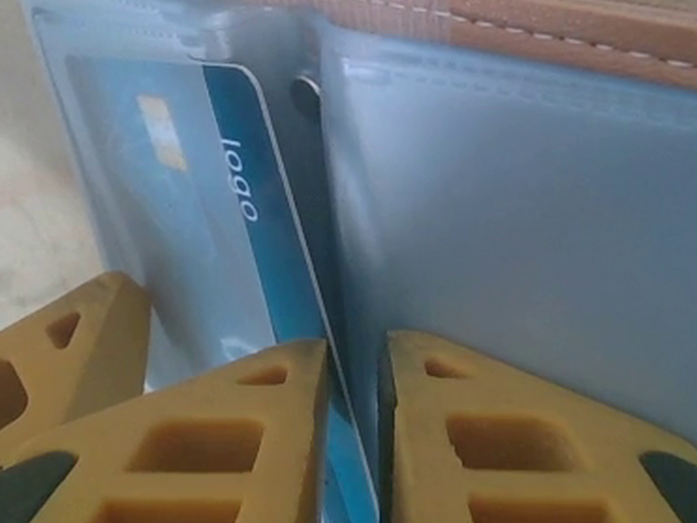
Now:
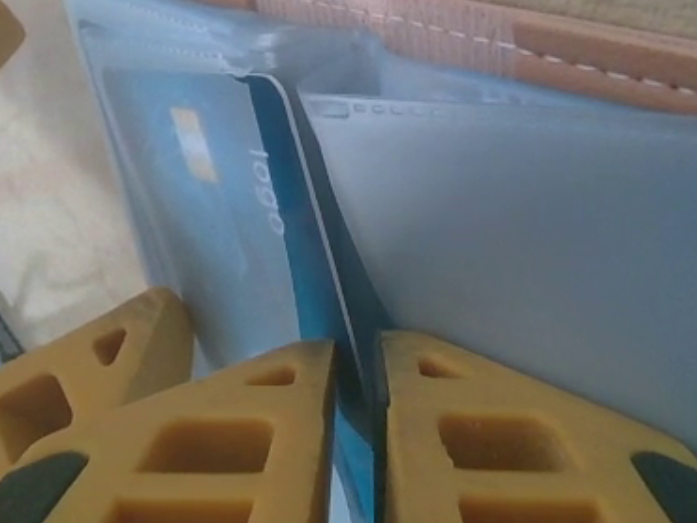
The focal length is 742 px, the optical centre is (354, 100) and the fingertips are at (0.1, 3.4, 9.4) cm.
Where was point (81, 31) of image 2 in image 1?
[35, 18]
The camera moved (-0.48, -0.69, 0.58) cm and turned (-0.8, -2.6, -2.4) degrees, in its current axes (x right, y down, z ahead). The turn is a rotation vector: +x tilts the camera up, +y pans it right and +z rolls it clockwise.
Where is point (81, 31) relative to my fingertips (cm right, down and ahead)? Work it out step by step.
In image 1: (35, 18)
Lens distortion: small
Corrected for the turn = (35, 18) rotated by (0.8, 2.6, 2.4) degrees = (77, -3)
Disparity in y = -3 - 31 = -34 px
Pixels from centre = -3 - 100 = -103 px
Depth = (focal length * move down - pixels from centre * move ahead) / disparity = (742 * (-0.69) - (-103) * 0.58) / (-34) = (-511.98 - (-59.74)) / (-34) = -452.24 / (-34) = 13.3 cm
Right of the camera = (x - centre x) * depth / focal length = (81 - 354) * 13.3 / 742 = -4.9 cm
Down from the camera = (y - centre y) * depth / focal length = (31 - 100) * 13.3 / 742 = -1.2 cm
Offset = (right, down, depth) - fingertips = (-4.9, -1.2, 13.3) - (0.1, 3.4, 9.4) = (-5.0, -4.6, 3.9) cm
Would the fingertips close on that exact spot? no
